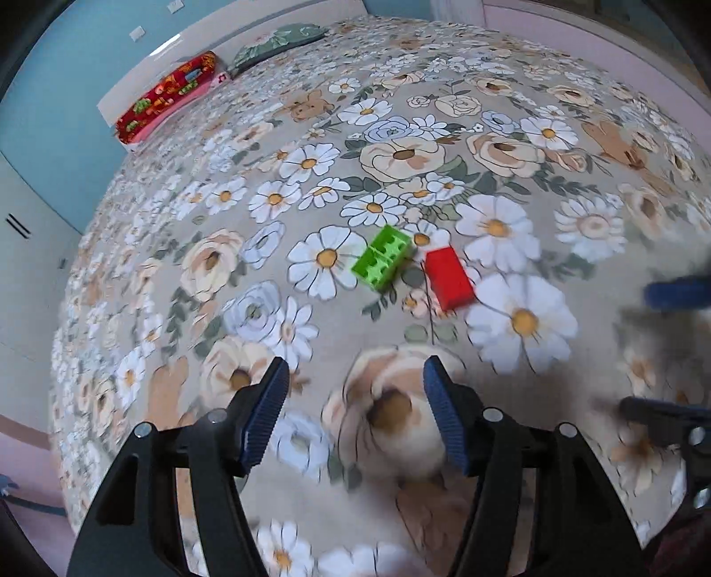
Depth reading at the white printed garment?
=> I don't see any white printed garment in this image.
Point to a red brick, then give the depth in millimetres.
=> [446, 277], 170 millimetres
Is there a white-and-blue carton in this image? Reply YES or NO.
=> NO
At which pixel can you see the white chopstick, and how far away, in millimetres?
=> I'd need a view that shows the white chopstick, and this one doesn't.
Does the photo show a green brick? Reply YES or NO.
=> YES
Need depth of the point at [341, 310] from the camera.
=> I'd say 193 millimetres.
